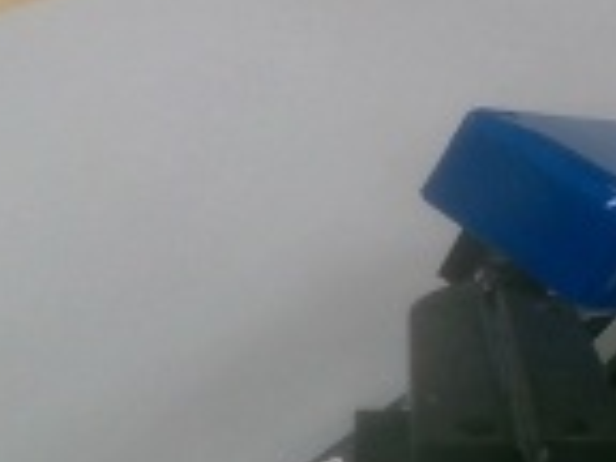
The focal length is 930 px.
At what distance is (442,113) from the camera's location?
0.887 ft

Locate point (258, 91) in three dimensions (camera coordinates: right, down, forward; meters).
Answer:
(-0.013, -0.039, 0.274)

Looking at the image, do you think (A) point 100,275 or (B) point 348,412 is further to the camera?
(A) point 100,275

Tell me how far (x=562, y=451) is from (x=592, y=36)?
0.272 meters

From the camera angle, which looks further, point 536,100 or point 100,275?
point 536,100

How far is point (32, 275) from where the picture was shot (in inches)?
8.45

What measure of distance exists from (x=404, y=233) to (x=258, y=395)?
0.202ft

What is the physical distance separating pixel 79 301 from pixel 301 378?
0.053m

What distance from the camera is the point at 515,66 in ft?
0.959

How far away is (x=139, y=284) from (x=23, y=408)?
0.040 metres

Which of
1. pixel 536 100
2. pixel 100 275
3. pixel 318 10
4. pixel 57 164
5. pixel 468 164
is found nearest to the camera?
pixel 468 164

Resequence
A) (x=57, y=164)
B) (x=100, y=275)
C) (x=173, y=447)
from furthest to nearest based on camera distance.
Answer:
(x=57, y=164) → (x=100, y=275) → (x=173, y=447)

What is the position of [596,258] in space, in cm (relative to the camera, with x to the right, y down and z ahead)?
(3.1, 0.3, 9.7)

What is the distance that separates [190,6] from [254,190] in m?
0.092

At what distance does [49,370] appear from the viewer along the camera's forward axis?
0.638 ft

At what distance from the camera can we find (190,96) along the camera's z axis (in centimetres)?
27.0

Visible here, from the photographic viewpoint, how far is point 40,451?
180 millimetres

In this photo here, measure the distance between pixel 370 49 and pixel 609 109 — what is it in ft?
0.249

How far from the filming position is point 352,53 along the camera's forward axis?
292 millimetres

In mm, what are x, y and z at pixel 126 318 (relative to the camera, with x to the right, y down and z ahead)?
(-39, 19, 206)

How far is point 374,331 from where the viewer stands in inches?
8.11

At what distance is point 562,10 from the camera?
1.051 feet

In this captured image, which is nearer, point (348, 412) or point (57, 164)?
point (348, 412)
